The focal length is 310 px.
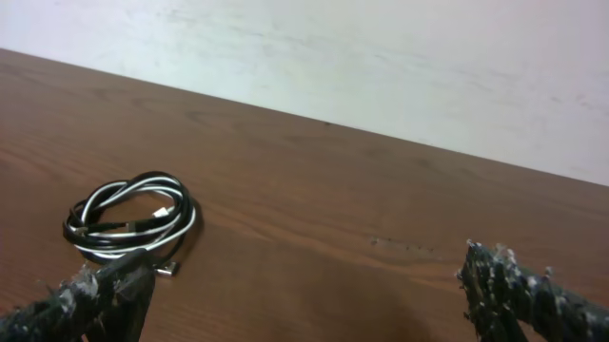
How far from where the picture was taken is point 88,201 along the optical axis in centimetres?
31.3

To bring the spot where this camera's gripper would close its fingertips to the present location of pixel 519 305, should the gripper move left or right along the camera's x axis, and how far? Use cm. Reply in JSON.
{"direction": "right", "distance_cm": 5.1}

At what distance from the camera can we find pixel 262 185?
1.355ft

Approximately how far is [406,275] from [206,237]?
0.212 m

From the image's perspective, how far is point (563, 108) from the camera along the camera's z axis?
0.517m

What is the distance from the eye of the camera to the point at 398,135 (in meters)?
0.606

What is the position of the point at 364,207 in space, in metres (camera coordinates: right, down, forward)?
(0.083, 0.050, 0.404)

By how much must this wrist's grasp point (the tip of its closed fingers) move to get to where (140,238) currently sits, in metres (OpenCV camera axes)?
(-0.145, 0.028, 0.182)

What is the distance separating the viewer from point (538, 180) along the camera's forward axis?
0.537m

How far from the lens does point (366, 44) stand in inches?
21.23

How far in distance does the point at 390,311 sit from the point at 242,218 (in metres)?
0.182

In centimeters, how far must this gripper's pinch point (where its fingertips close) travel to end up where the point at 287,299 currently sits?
19.8

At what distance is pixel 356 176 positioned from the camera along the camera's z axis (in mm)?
465

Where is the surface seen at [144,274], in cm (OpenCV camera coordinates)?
(-4.5, 3.0, 8.7)

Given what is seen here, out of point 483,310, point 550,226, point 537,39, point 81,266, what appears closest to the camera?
point 483,310

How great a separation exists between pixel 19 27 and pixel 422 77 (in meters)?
0.868

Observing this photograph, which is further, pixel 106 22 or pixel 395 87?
pixel 106 22

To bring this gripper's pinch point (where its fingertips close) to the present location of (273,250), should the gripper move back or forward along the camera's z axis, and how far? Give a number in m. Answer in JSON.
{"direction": "forward", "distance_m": 0.226}

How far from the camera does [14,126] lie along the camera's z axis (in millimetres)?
448

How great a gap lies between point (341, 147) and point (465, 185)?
0.683 feet

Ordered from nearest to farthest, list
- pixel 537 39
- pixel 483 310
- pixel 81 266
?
pixel 483 310 < pixel 81 266 < pixel 537 39

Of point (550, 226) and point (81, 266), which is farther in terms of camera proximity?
point (550, 226)

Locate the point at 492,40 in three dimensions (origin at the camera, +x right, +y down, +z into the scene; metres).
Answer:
(0.307, -0.208, 0.493)

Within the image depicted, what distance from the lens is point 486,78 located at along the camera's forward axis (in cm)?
52.1

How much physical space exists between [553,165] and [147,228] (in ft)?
2.208

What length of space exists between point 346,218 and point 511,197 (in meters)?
0.288

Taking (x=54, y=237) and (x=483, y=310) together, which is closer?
(x=483, y=310)
